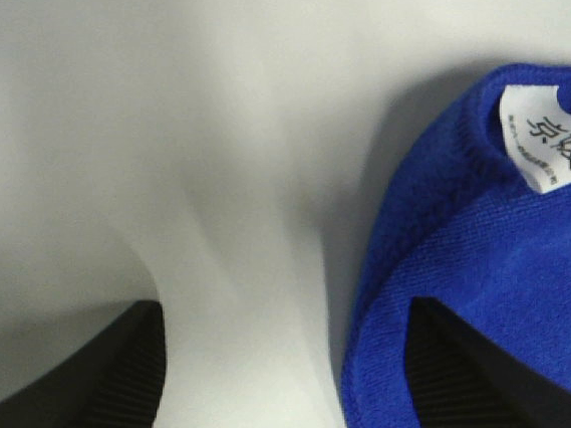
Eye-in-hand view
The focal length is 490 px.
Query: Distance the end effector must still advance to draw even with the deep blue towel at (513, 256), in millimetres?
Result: About 29mm.
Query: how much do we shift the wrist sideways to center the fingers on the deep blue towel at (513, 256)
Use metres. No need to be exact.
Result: Right by 0.07m.
